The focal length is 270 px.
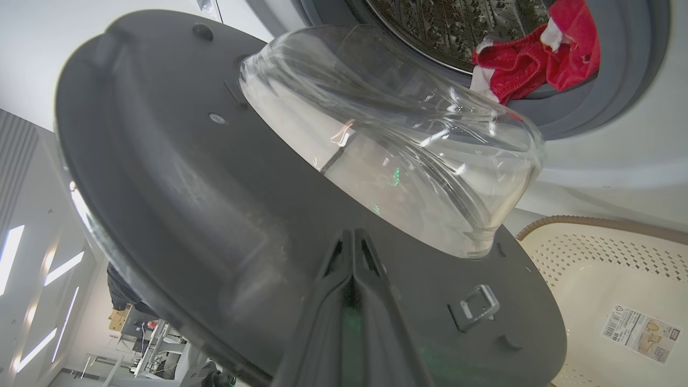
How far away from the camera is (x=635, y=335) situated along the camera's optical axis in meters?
0.362

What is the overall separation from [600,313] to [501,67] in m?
0.425

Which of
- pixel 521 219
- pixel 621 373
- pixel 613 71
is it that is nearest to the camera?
pixel 613 71

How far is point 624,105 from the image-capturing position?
22.3 centimetres

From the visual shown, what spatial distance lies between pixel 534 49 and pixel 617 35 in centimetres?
12.1

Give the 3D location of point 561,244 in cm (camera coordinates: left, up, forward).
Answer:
(-35.1, -8.2, 41.1)

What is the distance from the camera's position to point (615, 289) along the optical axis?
409 mm

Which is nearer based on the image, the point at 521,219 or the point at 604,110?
the point at 604,110

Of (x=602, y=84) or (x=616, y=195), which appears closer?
(x=602, y=84)

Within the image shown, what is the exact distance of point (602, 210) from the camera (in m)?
0.345

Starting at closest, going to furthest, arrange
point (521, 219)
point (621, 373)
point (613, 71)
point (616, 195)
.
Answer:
point (613, 71), point (616, 195), point (621, 373), point (521, 219)

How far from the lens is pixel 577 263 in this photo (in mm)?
425

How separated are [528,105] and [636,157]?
0.411 feet

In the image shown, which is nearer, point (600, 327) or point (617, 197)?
point (617, 197)

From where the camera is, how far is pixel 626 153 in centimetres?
24.4

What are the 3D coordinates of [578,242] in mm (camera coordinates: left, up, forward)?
(-370, -76, 400)

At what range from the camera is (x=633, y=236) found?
1.080ft

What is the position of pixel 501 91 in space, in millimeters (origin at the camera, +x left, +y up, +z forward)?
(-215, 139, 351)

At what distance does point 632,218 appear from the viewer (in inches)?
12.23

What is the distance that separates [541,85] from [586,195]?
6.06 inches

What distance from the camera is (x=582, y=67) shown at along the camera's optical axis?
267 millimetres

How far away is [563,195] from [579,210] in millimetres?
50

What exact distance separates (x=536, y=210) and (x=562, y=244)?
0.478ft
